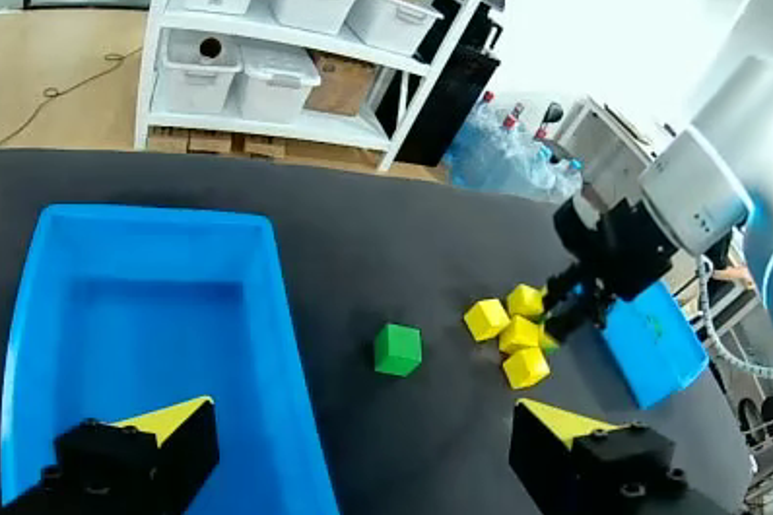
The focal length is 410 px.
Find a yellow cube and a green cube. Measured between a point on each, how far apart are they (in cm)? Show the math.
Yellow cube: pixel (484, 319), depth ~ 38.7 cm
Green cube: pixel (397, 344), depth ~ 31.8 cm
Offset in the image plane ~ 9.3 cm
Depth offset = 38.7 - 31.8 = 6.9 cm
Total distance = sqrt(offset in the image plane**2 + depth offset**2) = sqrt(9.3**2 + 6.9**2) = 11.6 cm
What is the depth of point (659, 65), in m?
2.184
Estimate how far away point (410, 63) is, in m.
1.508
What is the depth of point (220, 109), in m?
1.435
